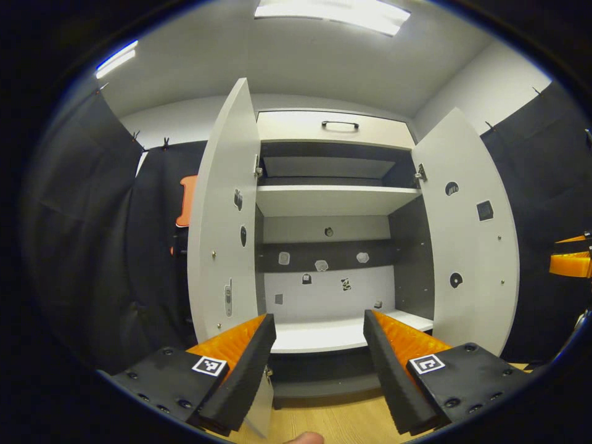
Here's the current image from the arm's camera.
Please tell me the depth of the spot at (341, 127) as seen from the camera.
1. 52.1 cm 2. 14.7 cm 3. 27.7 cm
1. 52.1 cm
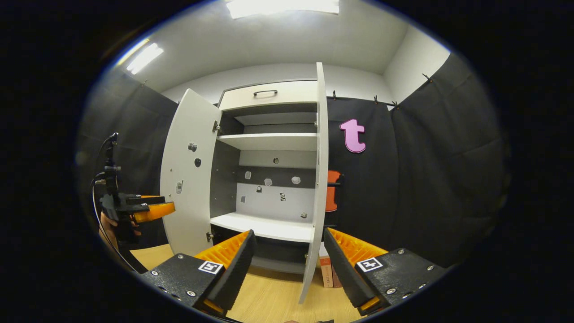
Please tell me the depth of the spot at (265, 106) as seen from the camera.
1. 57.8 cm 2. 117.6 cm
1. 57.8 cm
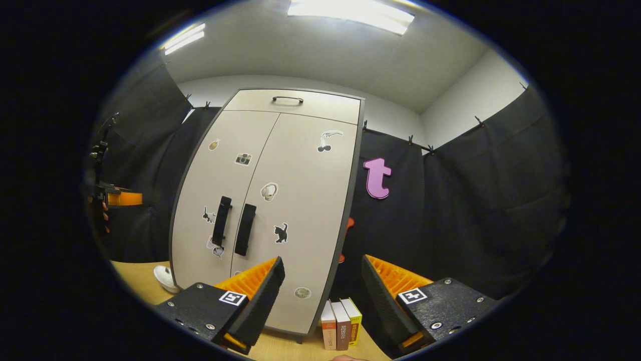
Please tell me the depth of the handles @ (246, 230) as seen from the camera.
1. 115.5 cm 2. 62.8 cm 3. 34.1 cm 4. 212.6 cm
3. 34.1 cm
